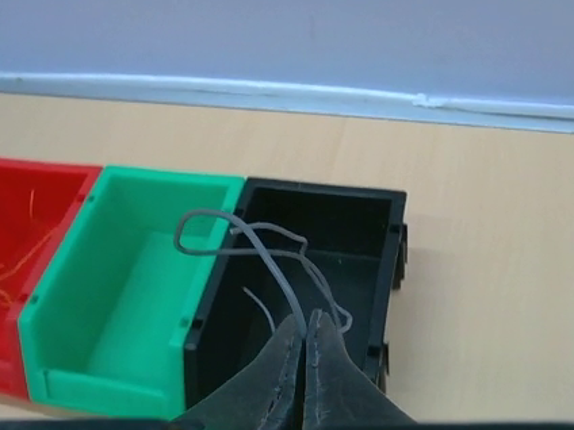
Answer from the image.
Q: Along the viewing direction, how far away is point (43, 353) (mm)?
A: It's about 372 millimeters away.
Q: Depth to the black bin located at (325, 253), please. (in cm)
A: Approximately 44.0 centimeters.
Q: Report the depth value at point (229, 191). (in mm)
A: Roughly 402 millimeters from the viewpoint.
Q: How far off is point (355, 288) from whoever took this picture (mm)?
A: I'd say 415 millimeters.
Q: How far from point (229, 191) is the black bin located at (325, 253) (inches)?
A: Somewhere around 3.8 inches.
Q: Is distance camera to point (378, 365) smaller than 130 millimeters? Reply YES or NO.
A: NO
